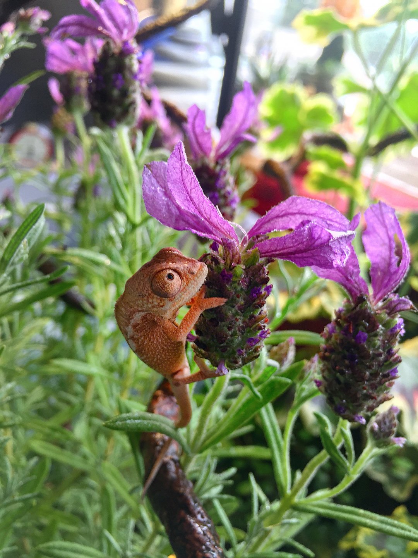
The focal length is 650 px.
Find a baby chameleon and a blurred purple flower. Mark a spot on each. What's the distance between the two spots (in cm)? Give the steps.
Baby chameleon: at (160, 316), depth ≈ 10.5 cm
Blurred purple flower: at (365, 320), depth ≈ 11.5 cm
Difference in the image plane ≈ 3.6 cm
Depth difference = 11.5 - 10.5 = 1.0 cm
Total distance = sqrt(difference in the image plane^2 + depth difference^2) = sqrt(3.6^2 + 1.0^2) = 3.7 cm
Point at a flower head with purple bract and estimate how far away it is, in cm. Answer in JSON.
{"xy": [241, 256], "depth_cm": 10.7}
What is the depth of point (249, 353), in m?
0.107
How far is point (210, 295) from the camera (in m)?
0.107
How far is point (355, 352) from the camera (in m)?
0.115
